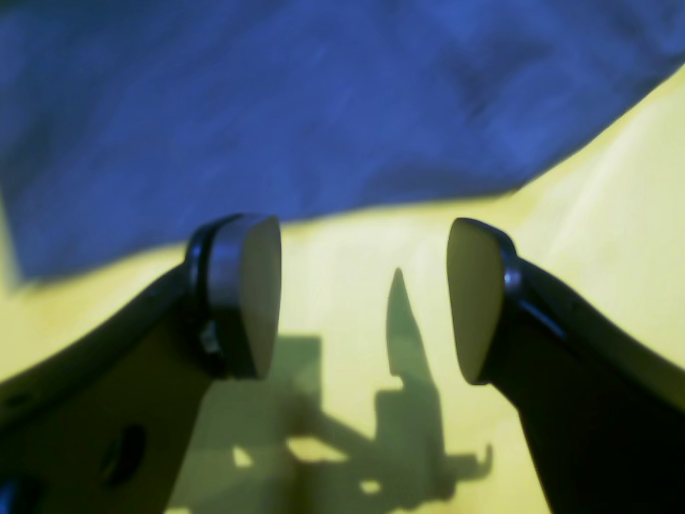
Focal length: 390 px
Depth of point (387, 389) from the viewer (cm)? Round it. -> 18cm
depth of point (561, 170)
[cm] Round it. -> 20cm
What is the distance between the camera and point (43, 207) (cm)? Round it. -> 14cm
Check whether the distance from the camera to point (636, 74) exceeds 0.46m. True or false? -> false
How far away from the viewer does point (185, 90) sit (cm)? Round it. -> 16cm
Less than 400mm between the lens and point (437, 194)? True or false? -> true
